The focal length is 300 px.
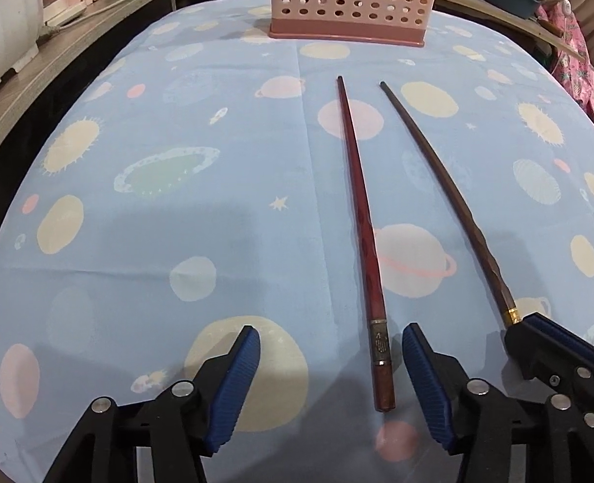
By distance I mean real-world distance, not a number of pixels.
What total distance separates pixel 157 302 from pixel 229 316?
3.9 centimetres

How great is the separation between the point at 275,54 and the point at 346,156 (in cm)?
16.2

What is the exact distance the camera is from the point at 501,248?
0.15 m

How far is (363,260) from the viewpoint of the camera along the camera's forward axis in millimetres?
143

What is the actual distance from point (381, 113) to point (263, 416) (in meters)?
0.21

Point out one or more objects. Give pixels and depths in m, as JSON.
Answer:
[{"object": "red chopstick", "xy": [362, 247], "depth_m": 0.147}, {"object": "tablecloth", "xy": [159, 237], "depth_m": 0.153}]

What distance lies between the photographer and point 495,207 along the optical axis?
0.16 meters

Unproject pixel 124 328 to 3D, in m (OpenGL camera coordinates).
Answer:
(-0.087, -0.042, -0.128)

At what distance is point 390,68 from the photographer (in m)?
0.24

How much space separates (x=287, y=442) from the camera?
10.3cm

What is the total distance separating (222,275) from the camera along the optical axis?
0.14m

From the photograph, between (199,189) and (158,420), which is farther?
(199,189)

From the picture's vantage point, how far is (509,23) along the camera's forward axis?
0.45 m

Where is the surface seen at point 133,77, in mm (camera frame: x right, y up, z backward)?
(-180, 174, -251)

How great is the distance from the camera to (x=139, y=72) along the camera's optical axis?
25.5 cm

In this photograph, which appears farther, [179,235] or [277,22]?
[277,22]

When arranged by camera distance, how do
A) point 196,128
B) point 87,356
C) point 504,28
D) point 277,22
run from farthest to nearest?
1. point 504,28
2. point 277,22
3. point 196,128
4. point 87,356

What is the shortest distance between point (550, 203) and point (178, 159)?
0.27 m
